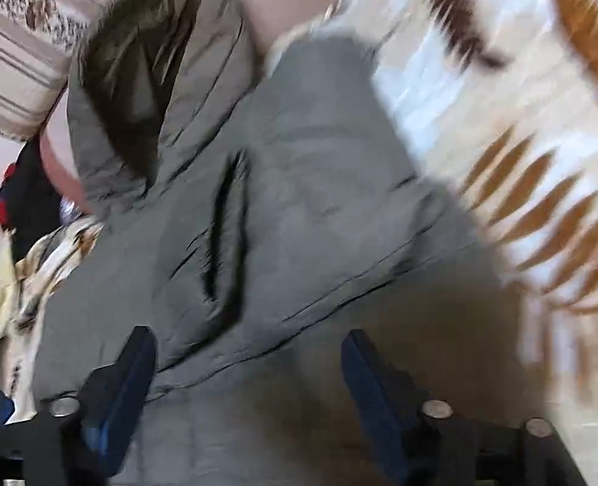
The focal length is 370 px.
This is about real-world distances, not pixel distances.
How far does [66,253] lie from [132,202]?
1.093 ft

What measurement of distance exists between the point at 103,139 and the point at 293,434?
0.365 metres

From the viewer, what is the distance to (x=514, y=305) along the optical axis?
0.495 feet

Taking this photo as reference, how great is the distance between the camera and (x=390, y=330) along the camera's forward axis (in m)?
0.179

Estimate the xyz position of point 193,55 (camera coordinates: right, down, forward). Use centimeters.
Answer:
(-10.6, -19.7, 34.3)

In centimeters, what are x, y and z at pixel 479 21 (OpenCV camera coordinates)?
(14.4, -16.4, 22.2)

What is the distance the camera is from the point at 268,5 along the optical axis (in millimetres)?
393

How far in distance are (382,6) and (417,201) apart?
0.249 m

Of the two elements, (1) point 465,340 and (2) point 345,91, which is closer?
(1) point 465,340

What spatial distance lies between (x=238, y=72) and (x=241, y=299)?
9.88 inches

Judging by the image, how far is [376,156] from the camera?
7.75 inches

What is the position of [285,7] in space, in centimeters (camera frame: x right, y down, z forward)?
(-0.7, -29.3, 39.8)

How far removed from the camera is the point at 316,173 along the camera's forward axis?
209 millimetres

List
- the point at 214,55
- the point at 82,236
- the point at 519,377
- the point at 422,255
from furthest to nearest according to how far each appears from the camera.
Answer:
the point at 82,236 > the point at 214,55 > the point at 422,255 > the point at 519,377

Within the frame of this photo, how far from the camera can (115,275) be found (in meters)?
0.368

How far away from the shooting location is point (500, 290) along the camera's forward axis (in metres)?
0.154

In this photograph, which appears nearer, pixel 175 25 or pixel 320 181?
pixel 320 181

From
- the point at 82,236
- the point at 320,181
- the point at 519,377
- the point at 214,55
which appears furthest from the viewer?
the point at 82,236

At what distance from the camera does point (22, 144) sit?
761mm

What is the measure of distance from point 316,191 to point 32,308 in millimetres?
771

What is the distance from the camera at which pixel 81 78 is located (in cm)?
32.3

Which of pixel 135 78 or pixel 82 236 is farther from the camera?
pixel 82 236

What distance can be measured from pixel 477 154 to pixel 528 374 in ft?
0.421
